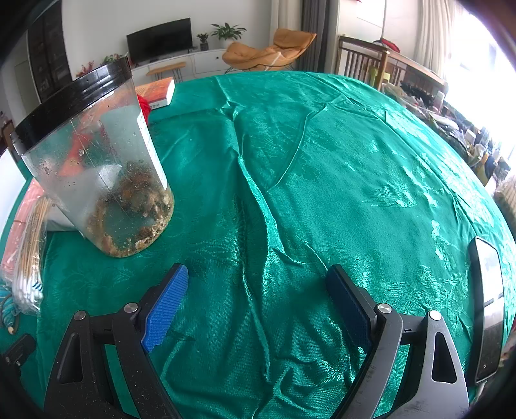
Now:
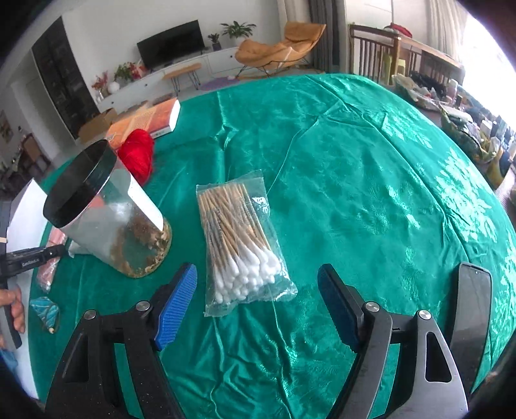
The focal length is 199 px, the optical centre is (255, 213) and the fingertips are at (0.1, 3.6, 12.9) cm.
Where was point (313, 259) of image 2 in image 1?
[354, 227]
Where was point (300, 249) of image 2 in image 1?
[340, 217]
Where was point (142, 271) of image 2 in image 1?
[130, 248]
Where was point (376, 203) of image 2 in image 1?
[397, 180]
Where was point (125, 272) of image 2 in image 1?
[106, 250]
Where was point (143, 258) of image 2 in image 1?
[133, 230]
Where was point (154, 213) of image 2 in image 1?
[158, 166]
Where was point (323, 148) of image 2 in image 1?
[337, 129]
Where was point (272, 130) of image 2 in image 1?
[282, 109]
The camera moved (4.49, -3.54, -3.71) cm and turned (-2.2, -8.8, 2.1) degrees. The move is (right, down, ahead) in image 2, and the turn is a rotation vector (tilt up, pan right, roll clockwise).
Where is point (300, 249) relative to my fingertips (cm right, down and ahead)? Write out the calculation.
Same point in image 1: (340, 217)
Lens distortion: small
Corrected for the turn = (340, 217) rotated by (2.2, 8.8, -2.1) degrees = (379, 205)
Parallax in x = 379 - 300 = 79 px
Pixels from centre = 379 - 255 = 124 px
Depth = (focal length * move right - pixels from centre * move ahead) / parallax = (199 * 4.49 - 124 * (-3.71)) / 79 = (893.51 - (-460.04)) / 79 = 1353.55 / 79 = 17.1 cm
Right of the camera: about 4.0 cm
Down from the camera: about 3.2 cm
Offset = (right, down, depth) - fingertips = (4.0, 3.2, 17.1) - (0.1, 3.6, 12.9) = (3.9, -0.4, 4.2) cm
Between the fingers? no
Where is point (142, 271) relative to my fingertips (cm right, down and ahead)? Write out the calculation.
Same point in image 1: (130, 248)
Lens distortion: too large to triangulate
Depth by eye: about 16.3 cm
Right of the camera: about -10.9 cm
Down from the camera: about 5.6 cm
Offset = (right, down, depth) - fingertips = (-10.9, 5.6, 16.3) - (0.1, 3.6, 12.9) = (-11.0, 2.0, 3.4) cm
Between the fingers? no
